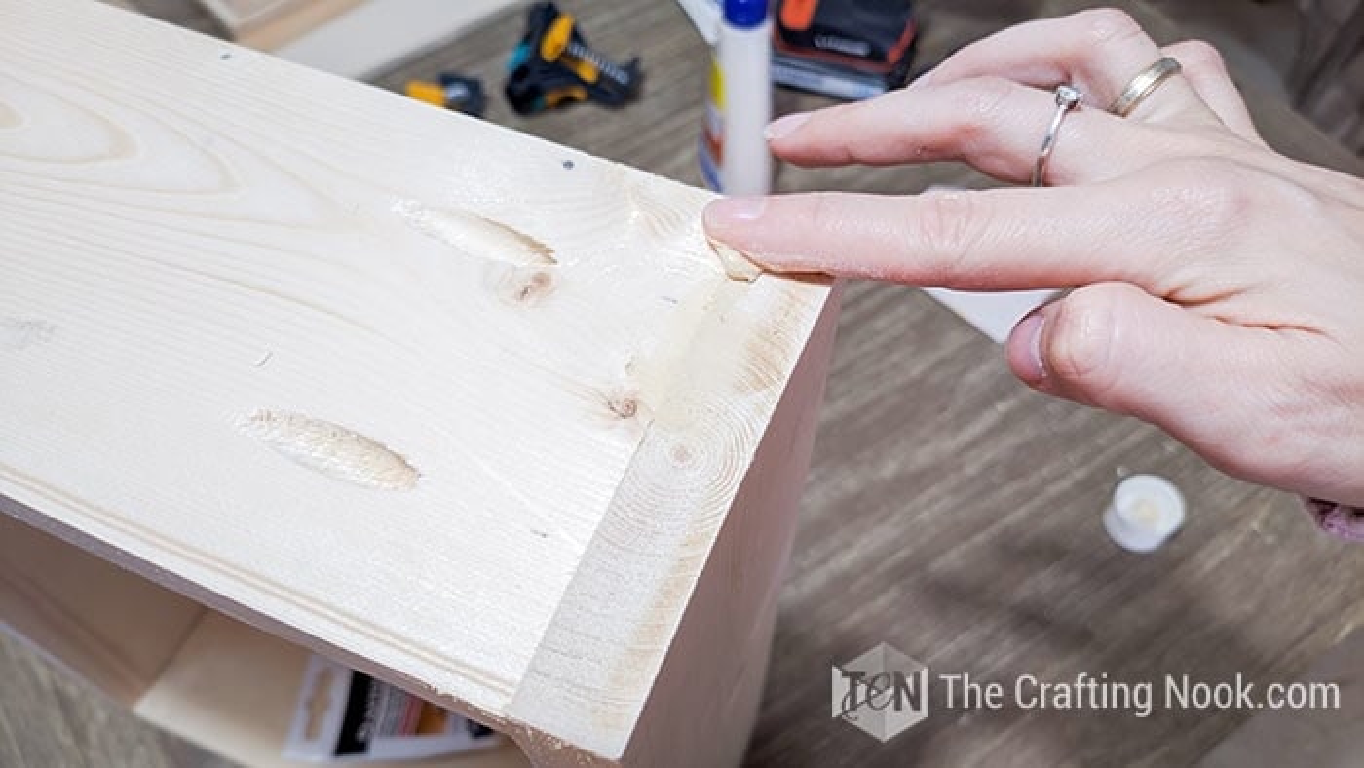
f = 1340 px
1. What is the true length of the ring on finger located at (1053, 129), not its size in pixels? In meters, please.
0.019 meters.
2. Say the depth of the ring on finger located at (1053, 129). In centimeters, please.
23.9 centimeters.
